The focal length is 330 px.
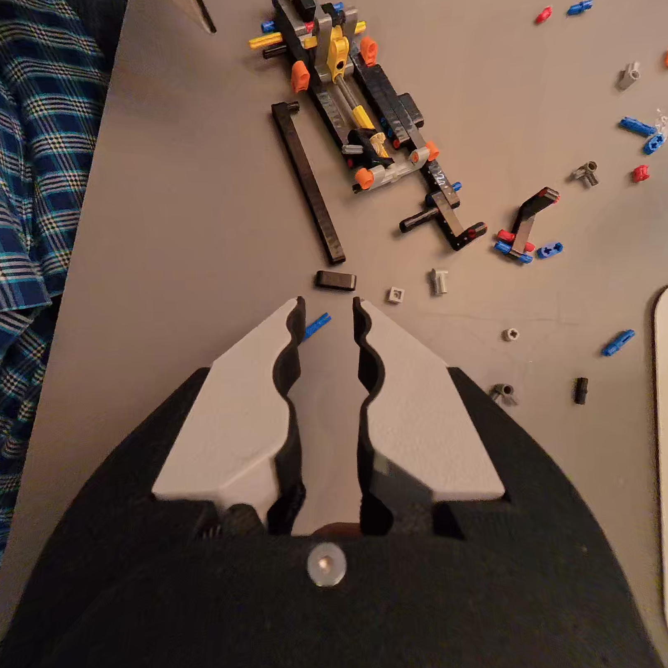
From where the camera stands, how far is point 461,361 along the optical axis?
0.658ft

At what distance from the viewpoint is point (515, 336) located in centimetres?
20.4

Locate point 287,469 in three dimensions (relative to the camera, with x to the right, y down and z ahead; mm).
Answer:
(-10, 29, 72)

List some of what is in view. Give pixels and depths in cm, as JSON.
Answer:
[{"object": "half-built Lego chassis", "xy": [356, 101], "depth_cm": 21.1}, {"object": "long black beam", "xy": [307, 183], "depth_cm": 19.4}]

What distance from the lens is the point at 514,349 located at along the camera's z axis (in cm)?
20.6

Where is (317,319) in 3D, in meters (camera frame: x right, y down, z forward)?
(-0.009, -0.008, 0.190)

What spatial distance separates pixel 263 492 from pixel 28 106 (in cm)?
24.4

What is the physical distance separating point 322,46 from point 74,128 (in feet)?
0.49

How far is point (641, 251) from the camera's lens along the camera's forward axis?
225 millimetres

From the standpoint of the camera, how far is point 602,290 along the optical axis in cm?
21.8

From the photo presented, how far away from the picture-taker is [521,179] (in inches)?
8.70

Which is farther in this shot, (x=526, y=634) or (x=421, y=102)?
(x=421, y=102)

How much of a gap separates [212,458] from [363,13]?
28.6 centimetres

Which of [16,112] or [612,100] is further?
[612,100]

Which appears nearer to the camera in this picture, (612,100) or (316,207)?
(316,207)

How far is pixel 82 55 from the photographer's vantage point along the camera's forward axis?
20.2 cm

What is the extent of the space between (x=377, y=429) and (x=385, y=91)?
0.708ft

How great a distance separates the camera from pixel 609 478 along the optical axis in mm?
202
